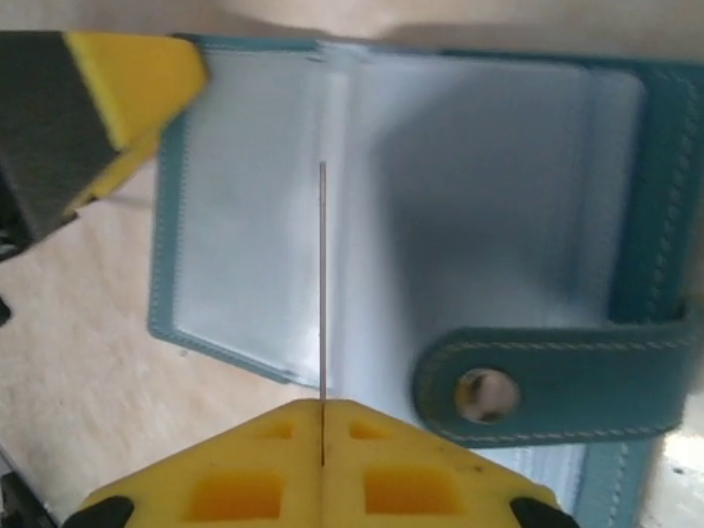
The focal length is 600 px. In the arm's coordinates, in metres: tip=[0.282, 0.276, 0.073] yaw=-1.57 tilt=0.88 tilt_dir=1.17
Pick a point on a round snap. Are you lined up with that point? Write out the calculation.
Round snap: at (485, 395)
Where the gripper would land if lowered straight down: (506, 344)
Offset right in the image ≈ 0.013 m (measured parallel to the ground, though from here the point appears left of the landing spot)
Offset up in the image ≈ 0.003 m
Image right, in the arm's axes = (cos(yaw), sin(yaw)) = (cos(-1.57), sin(-1.57)) = (0.001, -1.000)
Image up, in the arm's axes = (-sin(yaw), cos(yaw)) = (1.000, 0.001)
Move = offset right * image right + offset up * image up = 0.013 * (0.001, -1.000) + 0.003 * (1.000, 0.001) = (0.003, -0.013) m
New position = tip + move = (0.282, 0.276) + (0.003, -0.013) = (0.285, 0.263) m
Length of the move = sqrt(0.003^2 + (-0.013)^2) = 0.013 m
Lined up (within 0.02 m)? 0.013 < 0.02, so yes
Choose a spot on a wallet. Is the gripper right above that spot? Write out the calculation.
Wallet: at (513, 193)
Where the gripper would land if lowered straight down: (506, 344)
Offset right in the image ≈ 0.000 m
Offset up in the image ≈ 0.033 m
Image right, in the arm's axes = (cos(yaw), sin(yaw)) = (cos(-1.57), sin(-1.57)) = (0.001, -1.000)
Image up, in the arm's axes = (-sin(yaw), cos(yaw)) = (1.000, 0.001)
Move = offset right * image right + offset up * image up = 0.000 * (0.001, -1.000) + 0.033 * (1.000, 0.001) = (0.033, 0.000) m
New position = tip + move = (0.282, 0.276) + (0.033, 0.000) = (0.315, 0.276) m
Length of the move = sqrt(0.033^2 + 0.000^2) = 0.033 m
Lined up (within 0.02 m)? 0.033 >= 0.02, so no
